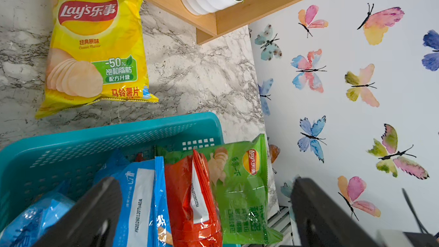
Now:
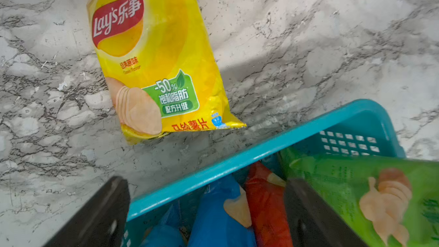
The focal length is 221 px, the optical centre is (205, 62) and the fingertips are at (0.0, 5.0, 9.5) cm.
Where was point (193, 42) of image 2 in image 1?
[140, 44]
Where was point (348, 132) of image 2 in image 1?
[199, 139]
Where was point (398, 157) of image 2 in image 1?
[223, 144]
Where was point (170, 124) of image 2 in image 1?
[110, 88]
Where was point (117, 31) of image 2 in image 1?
[87, 19]
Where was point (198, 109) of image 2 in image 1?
[136, 80]
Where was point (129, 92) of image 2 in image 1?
[74, 64]
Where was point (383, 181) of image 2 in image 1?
[216, 153]
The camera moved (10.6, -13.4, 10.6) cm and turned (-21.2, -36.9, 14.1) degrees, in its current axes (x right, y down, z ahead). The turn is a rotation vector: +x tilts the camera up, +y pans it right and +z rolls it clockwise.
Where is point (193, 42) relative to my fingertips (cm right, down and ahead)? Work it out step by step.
In image 1: (140, 44)
Lens distortion: small
Corrected for the turn = (140, 44) rotated by (21.2, 36.9, -14.1) degrees = (274, -49)
Parallax in y = -49 - 42 = -91 px
Pixels from centre = -49 - 62 = -111 px
Depth = (focal length · move down - pixels from centre · move ahead) / parallax = (221 · (-13.4) - (-111) · 10.6) / (-91) = (-2961.4 - (-1176.6)) / (-91) = -1784.8 / (-91) = 19.6 cm
Right of the camera = (x - centre x) · depth / focal length = (193 - 205) · 19.6 / 221 = -1.1 cm
Down from the camera = (y - centre y) · depth / focal length = (42 - 62) · 19.6 / 221 = -1.8 cm
From the fingertips = (right, down, depth) - fingertips = (-1.1, -1.8, 19.6) - (0.0, 5.0, 9.5) = (-1.1, -6.8, 10.1) cm
If I closed now, would that point be between the fingertips? no
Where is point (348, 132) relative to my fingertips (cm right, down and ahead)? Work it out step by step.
In image 1: (199, 139)
Lens distortion: small
Corrected for the turn = (199, 139) rotated by (21.2, 36.9, -14.1) degrees = (371, 38)
Parallax in y = 38 - 132 = -94 px
Pixels from centre = 38 - 62 = -24 px
Depth = (focal length · move down - pixels from centre · move ahead) / parallax = (221 · (-13.4) - (-24) · 10.6) / (-94) = (-2961.4 - (-254.4)) / (-94) = -2707 / (-94) = 28.8 cm
Right of the camera ≈ 18.5 cm
Down from the camera ≈ 8.6 cm
From the fingertips = (right, down, depth) - fingertips = (18.5, 8.6, 28.8) - (0.0, 5.0, 9.5) = (18.5, 3.6, 19.3) cm
If I closed now, would that point be between the fingertips? no
